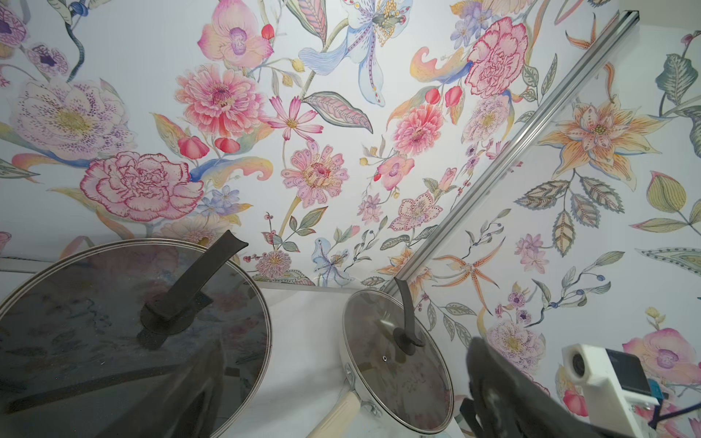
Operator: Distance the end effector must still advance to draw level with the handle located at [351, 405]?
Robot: 160 mm
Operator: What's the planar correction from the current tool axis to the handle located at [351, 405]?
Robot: right by 7 mm, down by 347 mm
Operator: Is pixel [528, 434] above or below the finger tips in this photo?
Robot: below
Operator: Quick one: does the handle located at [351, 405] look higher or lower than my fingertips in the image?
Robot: lower
